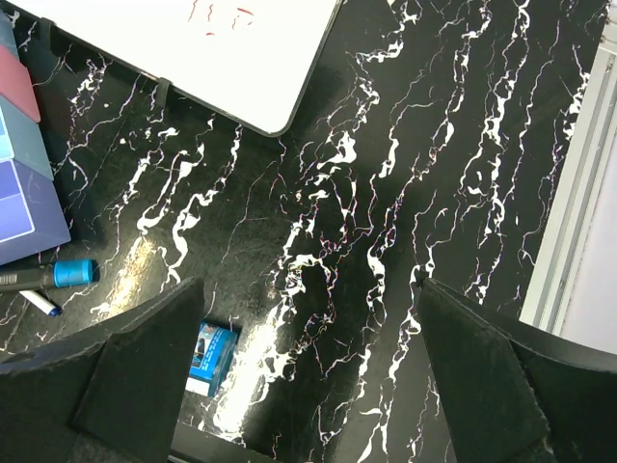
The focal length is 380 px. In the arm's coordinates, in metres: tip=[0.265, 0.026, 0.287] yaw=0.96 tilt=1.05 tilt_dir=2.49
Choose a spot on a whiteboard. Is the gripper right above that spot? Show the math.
Whiteboard: at (241, 55)
Going straight down, the gripper lands at: (293, 296)
Error right in the picture ≈ -0.058 m
Error up in the picture ≈ 0.263 m
Picture right, in the arm's axes = (cos(yaw), sin(yaw)) = (cos(0.96), sin(0.96)) = (0.574, 0.819)
Picture up, in the arm's axes = (-sin(yaw), cos(yaw)) = (-0.819, 0.574)
Move = error right * picture right + error up * picture up = -0.058 * (0.574, 0.819) + 0.263 * (-0.819, 0.574) = (-0.249, 0.103) m
Target = tip + move = (0.265, 0.026) + (-0.249, 0.103) = (0.016, 0.129) m
Distance to move = sqrt((-0.249)^2 + 0.103^2) = 0.269 m
Lined up (within 0.02 m)? 0.269 >= 0.02, so no
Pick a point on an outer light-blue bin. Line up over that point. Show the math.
Outer light-blue bin: at (33, 224)
Going straight down, the gripper lands at: (293, 296)
Error right in the picture ≈ -0.240 m
Error up in the picture ≈ 0.065 m
Picture right, in the arm's axes = (cos(yaw), sin(yaw)) = (cos(0.96), sin(0.96)) = (0.574, 0.819)
Picture up, in the arm's axes = (-sin(yaw), cos(yaw)) = (-0.819, 0.574)
Move = error right * picture right + error up * picture up = -0.240 * (0.574, 0.819) + 0.065 * (-0.819, 0.574) = (-0.191, -0.159) m
Target = tip + move = (0.265, 0.026) + (-0.191, -0.159) = (0.074, -0.133) m
Distance to move = sqrt((-0.191)^2 + (-0.159)^2) = 0.249 m
Lined up before moving (within 0.02 m)? 0.249 >= 0.02, so no
